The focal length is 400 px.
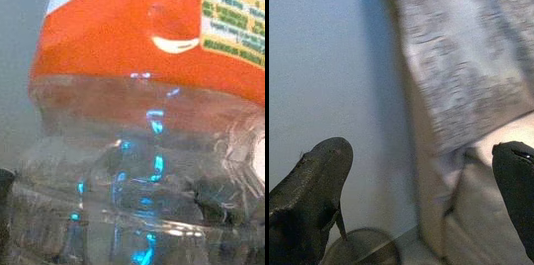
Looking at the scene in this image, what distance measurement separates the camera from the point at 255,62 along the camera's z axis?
7.1 cm

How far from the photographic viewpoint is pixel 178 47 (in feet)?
0.216

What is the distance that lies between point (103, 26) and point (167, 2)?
1.1 cm

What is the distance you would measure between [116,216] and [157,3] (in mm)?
36

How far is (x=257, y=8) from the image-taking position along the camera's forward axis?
7.2 cm

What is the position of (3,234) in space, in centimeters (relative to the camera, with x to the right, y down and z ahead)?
(-2.4, 1.9, 7.2)

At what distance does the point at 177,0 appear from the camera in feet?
0.217

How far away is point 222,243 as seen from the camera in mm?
70

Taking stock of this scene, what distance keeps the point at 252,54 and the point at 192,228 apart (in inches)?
1.20

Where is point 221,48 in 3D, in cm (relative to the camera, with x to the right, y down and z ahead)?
(1.4, -1.3, 6.8)

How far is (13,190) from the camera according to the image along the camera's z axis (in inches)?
3.07

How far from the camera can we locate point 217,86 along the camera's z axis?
0.068 m

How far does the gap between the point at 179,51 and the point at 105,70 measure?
0.039ft

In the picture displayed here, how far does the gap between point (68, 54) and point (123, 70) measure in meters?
0.011

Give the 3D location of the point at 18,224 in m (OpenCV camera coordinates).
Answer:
(-0.022, 0.017, 0.074)

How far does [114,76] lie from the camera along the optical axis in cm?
6.6

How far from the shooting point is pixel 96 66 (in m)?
0.067
